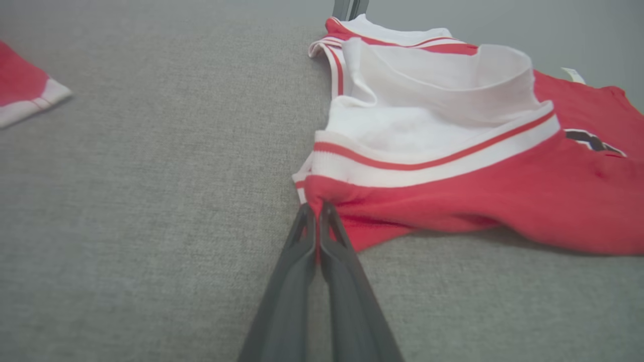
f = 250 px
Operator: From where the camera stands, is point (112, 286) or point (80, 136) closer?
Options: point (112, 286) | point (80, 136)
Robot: point (112, 286)
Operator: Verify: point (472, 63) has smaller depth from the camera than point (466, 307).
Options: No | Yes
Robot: No
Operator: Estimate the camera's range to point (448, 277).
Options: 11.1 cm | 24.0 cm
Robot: 11.1 cm
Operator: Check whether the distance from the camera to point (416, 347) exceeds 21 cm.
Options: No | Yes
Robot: No
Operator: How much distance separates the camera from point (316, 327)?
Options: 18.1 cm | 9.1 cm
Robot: 9.1 cm
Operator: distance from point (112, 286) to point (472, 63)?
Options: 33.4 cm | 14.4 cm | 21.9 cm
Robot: 21.9 cm
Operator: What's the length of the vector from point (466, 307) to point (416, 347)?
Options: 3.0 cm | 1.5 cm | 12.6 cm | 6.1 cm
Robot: 3.0 cm
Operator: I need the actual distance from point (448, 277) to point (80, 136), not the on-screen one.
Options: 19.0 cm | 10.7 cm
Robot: 19.0 cm
